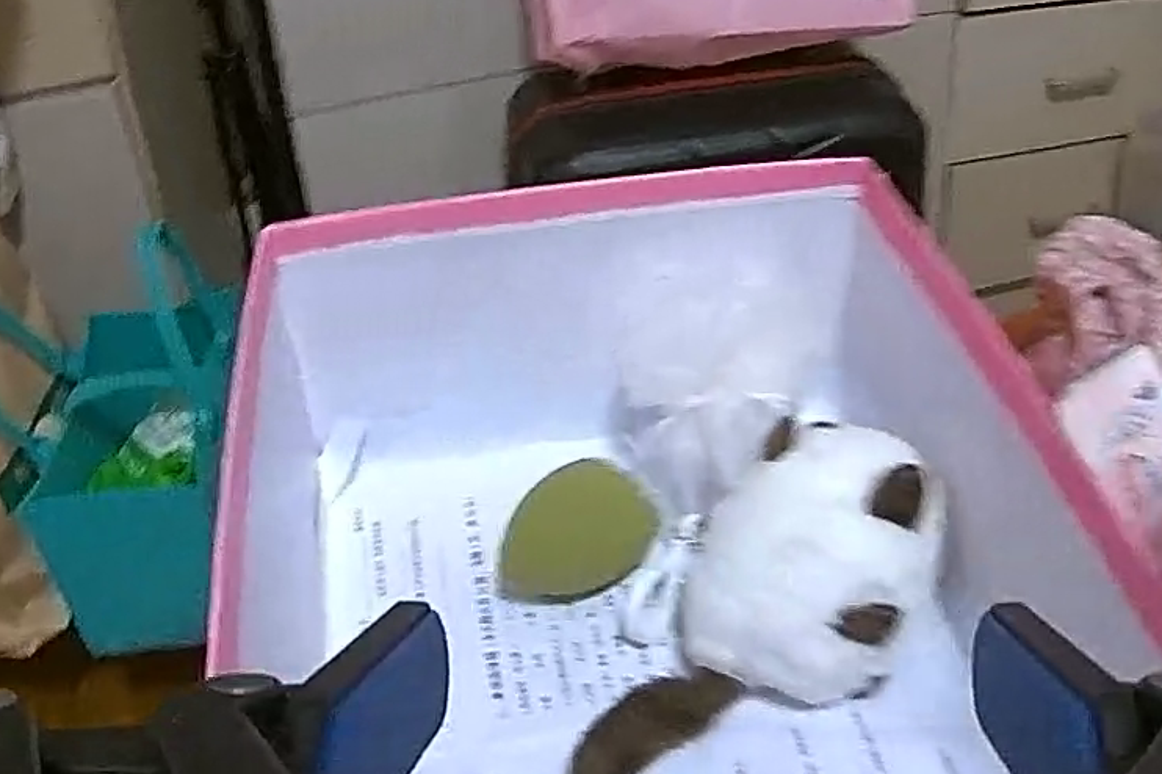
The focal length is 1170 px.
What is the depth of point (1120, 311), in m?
0.44
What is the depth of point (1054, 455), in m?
0.29
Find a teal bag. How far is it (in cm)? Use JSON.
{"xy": [119, 452], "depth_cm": 96.6}
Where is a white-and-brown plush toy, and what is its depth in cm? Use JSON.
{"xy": [811, 574], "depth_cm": 31.4}
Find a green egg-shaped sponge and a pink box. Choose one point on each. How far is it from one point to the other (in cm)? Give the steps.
Green egg-shaped sponge: pixel (573, 536), depth ≈ 35.9 cm
Pink box: pixel (561, 196), depth ≈ 37.7 cm
Offset in the image plane ≈ 10.8 cm
Depth offset = 37.7 − 35.9 = 1.8 cm
Total distance = √(offset in the image plane² + depth offset²) = √(10.8² + 1.8²) = 10.9 cm
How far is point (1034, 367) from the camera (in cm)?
44.7
